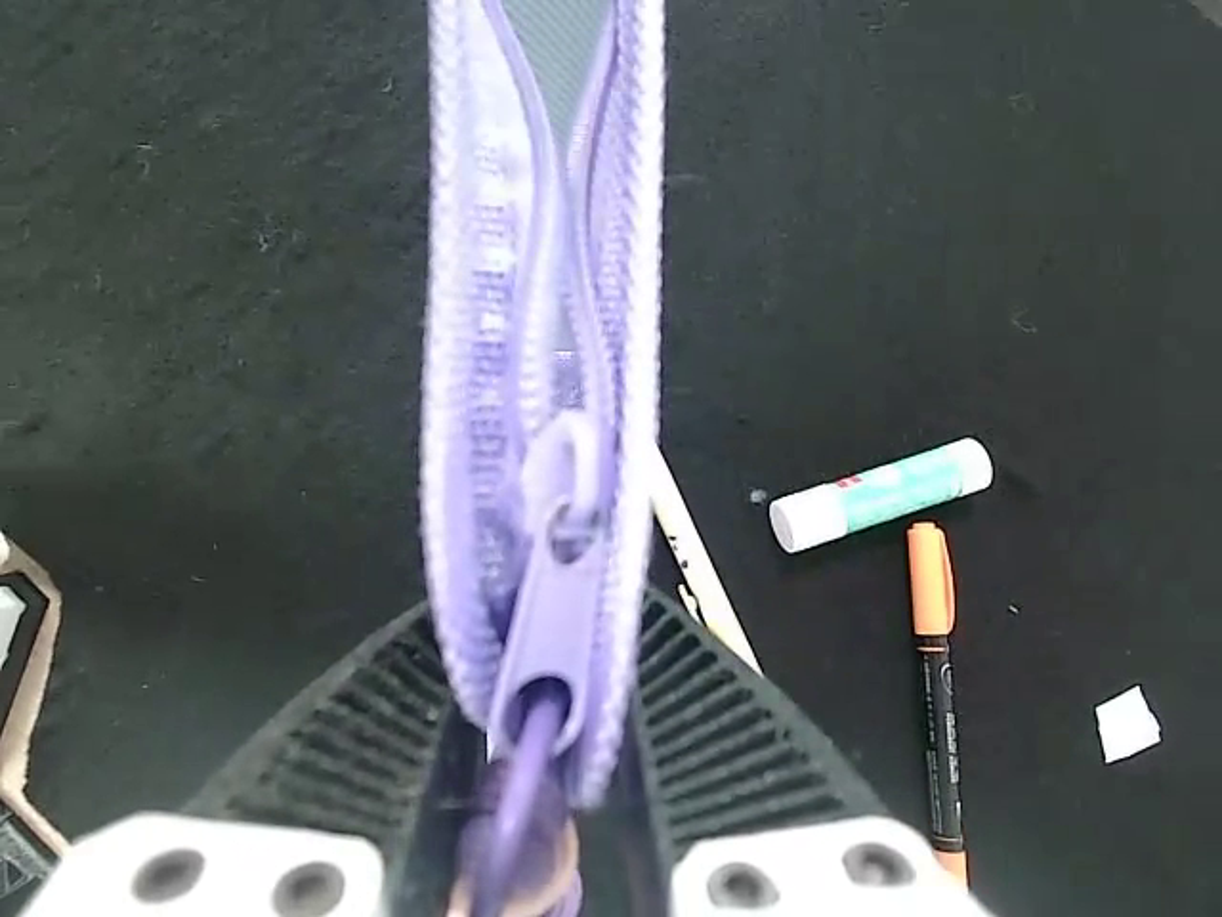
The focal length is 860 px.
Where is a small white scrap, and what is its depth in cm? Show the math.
Pixel: (1125, 723)
Edge pixels: (1110, 700), (1137, 753)
Span in the image = √((1137 - 1110)² + (753 - 700)²) = 59 px
Actual span ≈ 2.1 cm
Distance from the camera = focal length × actual span / span in the image = 860 × 2.1 / 59 = 30.6 cm
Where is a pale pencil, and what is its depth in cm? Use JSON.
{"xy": [697, 562], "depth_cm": 31.1}
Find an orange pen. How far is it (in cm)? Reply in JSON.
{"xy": [930, 669], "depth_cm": 31.3}
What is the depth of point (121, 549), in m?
0.292
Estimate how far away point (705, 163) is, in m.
0.340
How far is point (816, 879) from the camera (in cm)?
7.5
